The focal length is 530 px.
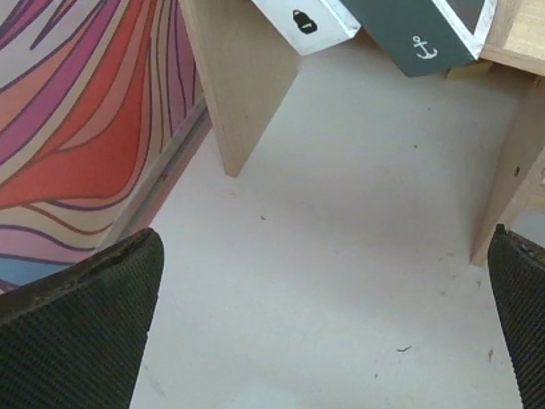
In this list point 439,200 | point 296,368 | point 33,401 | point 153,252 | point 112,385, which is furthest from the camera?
point 439,200

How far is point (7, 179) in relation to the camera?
0.420 m

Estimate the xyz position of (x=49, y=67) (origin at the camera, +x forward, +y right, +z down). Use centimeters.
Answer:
(41.5, -17.0, -10.6)

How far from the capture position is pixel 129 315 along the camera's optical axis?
130mm

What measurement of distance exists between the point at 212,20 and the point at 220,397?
0.944ft

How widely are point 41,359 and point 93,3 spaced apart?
0.401 metres

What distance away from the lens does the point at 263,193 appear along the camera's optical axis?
519mm

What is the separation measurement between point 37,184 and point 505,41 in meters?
0.374

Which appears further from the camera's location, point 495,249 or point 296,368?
point 296,368

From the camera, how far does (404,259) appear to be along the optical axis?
18.64 inches

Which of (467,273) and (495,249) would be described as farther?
(467,273)

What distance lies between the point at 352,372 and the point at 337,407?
0.096 feet

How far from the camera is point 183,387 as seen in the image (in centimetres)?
43.6

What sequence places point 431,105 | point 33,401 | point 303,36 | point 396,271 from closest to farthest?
point 33,401, point 303,36, point 396,271, point 431,105

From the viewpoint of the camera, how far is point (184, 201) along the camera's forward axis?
521mm

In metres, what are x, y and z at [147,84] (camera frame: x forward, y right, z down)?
(0.537, -0.125, -0.121)

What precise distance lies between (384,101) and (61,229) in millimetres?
348

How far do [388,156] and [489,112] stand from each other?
12.9cm

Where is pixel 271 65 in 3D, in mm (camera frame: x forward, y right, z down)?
(504, -1, -134)

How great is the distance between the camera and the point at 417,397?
0.415 meters

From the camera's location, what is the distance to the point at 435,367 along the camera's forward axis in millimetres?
425

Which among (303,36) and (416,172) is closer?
(303,36)

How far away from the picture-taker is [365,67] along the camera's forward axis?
0.591 m
